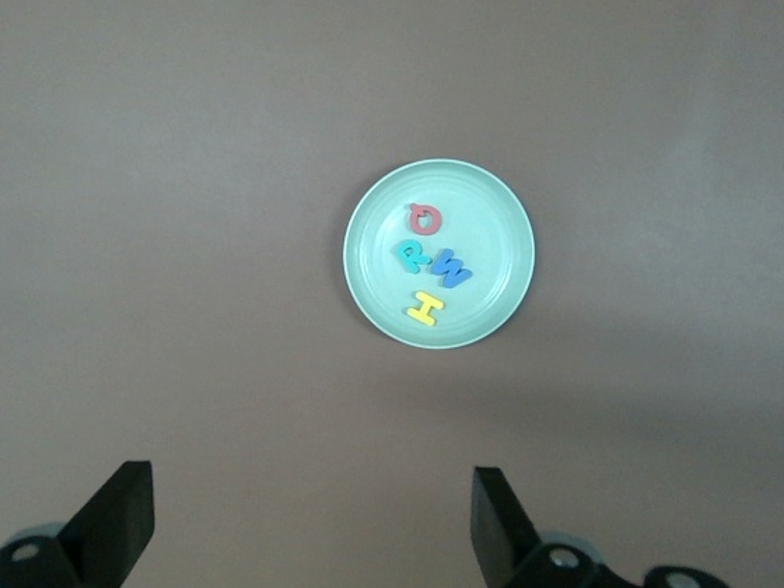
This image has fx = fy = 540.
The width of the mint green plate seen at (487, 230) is 19.9 centimeters.
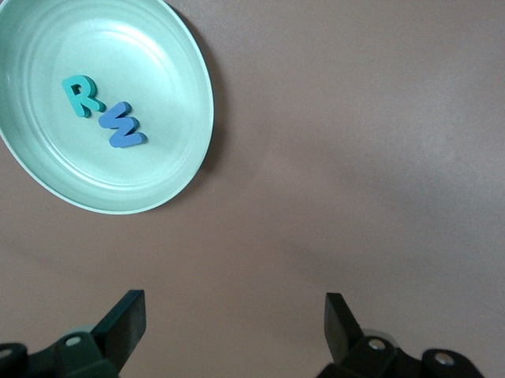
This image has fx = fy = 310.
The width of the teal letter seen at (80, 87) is 2.5 centimeters.
